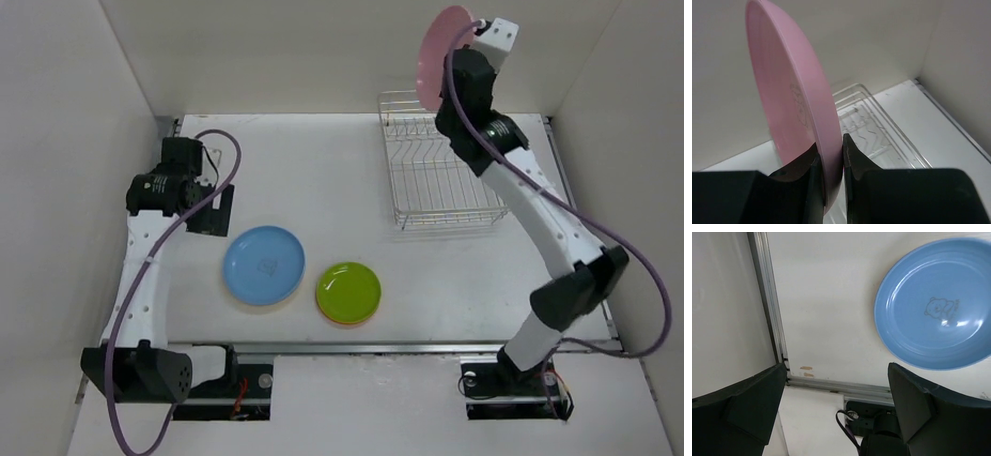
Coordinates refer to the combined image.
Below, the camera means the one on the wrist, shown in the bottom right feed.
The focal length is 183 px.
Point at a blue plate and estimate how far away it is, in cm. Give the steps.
Position in the image: (935, 302)
Edge pixels: (932, 242), (932, 369)
Size in the image = 369 − 242 = 127 px
Physical size ≈ 19.6 cm
Distance = focal length × physical size / size in the image = 183 × 19.6 / 127 = 28.2 cm
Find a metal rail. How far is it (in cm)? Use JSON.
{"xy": [771, 302], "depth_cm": 40.7}
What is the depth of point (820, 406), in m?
0.458
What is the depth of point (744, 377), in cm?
41.2
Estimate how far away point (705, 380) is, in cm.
32.1
